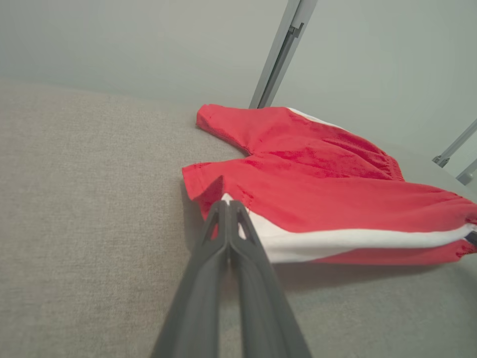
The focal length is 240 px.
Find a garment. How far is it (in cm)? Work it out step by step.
Position in the image: (322, 194)
Edges: (220, 161), (464, 255)
Size in the image = √((464 − 220)² + (255 − 161)²) = 261 px
Physical size ≈ 27.0 cm
Depth = focal length × physical size ÷ size in the image = 240 × 27.0 ÷ 261 = 24.8 cm
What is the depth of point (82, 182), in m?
0.198
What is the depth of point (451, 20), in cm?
67.4
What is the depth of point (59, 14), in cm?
46.0
